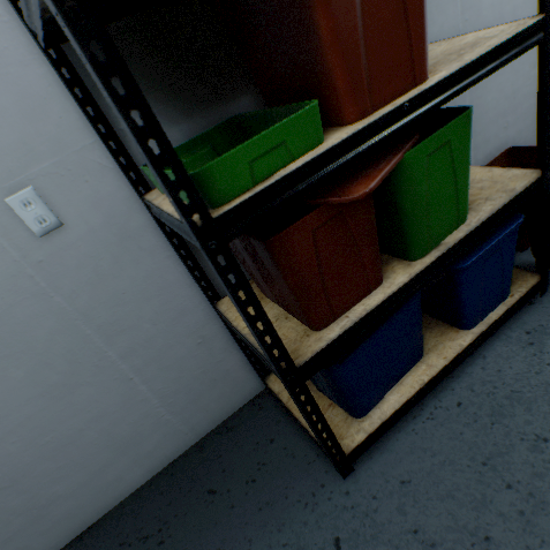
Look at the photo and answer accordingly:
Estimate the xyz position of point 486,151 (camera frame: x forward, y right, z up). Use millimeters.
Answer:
(2041, 1176, 676)

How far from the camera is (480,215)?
4.05 feet

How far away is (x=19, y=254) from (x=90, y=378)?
493 mm

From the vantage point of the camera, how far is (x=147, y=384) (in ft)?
4.89

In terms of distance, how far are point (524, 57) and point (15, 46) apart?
224 centimetres

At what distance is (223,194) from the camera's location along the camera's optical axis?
2.64ft

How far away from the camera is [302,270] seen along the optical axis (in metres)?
0.96

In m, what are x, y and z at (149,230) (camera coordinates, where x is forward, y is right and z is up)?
(1.34, -0.43, 0.15)

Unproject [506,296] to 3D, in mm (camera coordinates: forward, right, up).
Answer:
(1483, 979, -95)

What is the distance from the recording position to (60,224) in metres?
1.21

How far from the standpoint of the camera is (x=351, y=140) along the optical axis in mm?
873

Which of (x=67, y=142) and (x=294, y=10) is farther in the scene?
(x=67, y=142)

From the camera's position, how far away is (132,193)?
1286mm

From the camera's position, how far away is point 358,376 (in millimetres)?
1203

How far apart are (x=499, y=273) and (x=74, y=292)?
5.06ft

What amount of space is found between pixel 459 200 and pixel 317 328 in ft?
2.04

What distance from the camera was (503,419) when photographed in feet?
3.87

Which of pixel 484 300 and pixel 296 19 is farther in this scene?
pixel 484 300

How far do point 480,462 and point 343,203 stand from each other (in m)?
0.94

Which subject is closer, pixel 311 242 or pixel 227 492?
pixel 311 242

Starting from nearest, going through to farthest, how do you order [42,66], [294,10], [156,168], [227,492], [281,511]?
1. [156,168]
2. [294,10]
3. [42,66]
4. [281,511]
5. [227,492]

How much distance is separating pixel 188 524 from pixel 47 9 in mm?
1631

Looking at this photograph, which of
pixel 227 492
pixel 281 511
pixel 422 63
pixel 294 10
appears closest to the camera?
pixel 294 10
